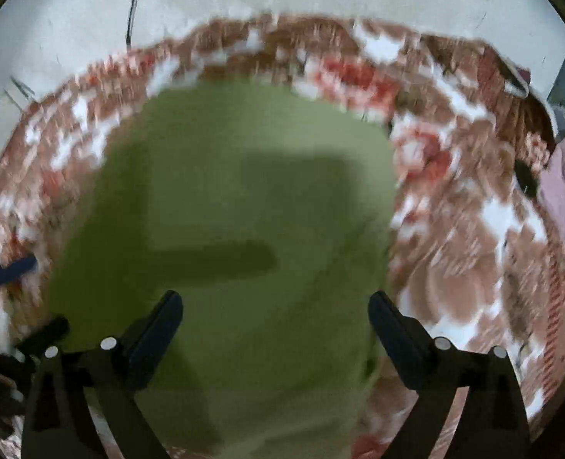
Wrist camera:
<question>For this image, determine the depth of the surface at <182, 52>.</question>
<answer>Approx. 15.7 inches</answer>
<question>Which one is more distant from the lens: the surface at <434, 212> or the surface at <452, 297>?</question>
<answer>The surface at <434, 212></answer>
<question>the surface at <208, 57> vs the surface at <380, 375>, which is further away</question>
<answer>The surface at <208, 57></answer>
